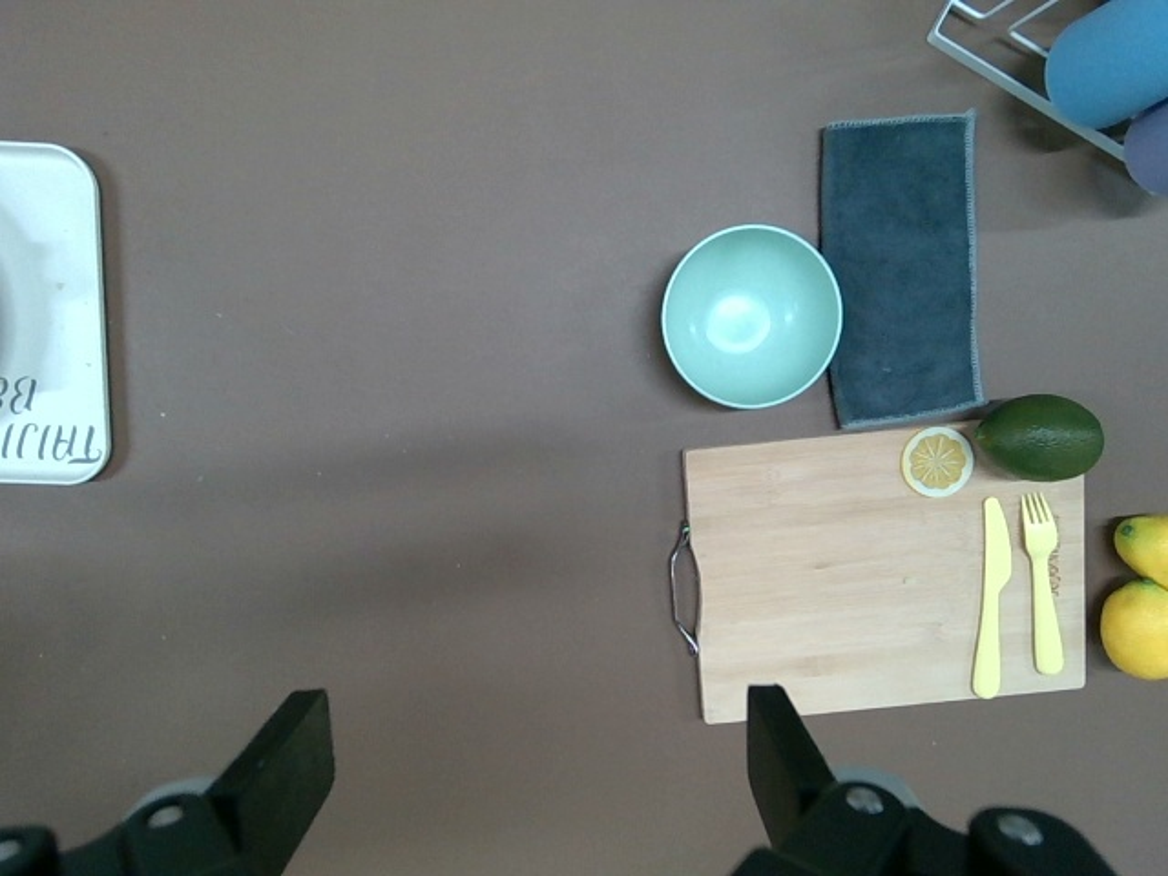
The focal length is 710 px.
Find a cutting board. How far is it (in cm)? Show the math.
Location: (876, 577)
Opposite edges: (697, 587), (1084, 550)
Size in pixels = sqrt((1084 - 697)^2 + (587 - 550)^2) = 389 px
True size: about 32.6 cm
Depth = focal length * true size / size in pixels = 710 * 32.6 / 389 = 59.5 cm
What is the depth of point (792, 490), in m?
0.574
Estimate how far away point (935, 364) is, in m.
0.571
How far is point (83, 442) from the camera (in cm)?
56.8
